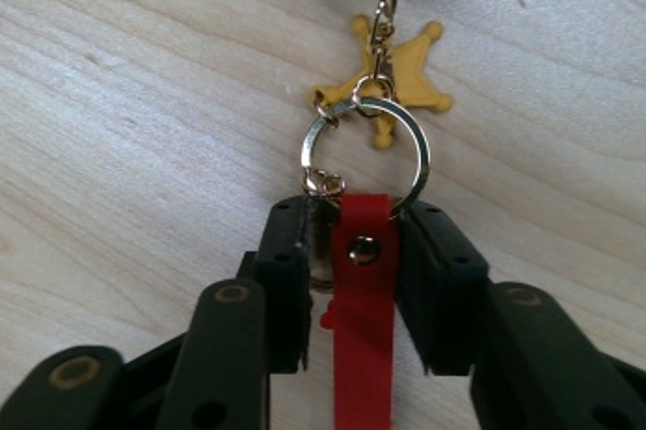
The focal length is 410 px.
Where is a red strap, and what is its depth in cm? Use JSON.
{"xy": [365, 282], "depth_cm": 9.1}
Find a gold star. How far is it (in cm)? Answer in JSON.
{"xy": [417, 94], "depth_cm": 9.5}
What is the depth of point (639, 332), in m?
0.118
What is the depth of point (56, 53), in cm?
9.7
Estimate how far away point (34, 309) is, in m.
0.122
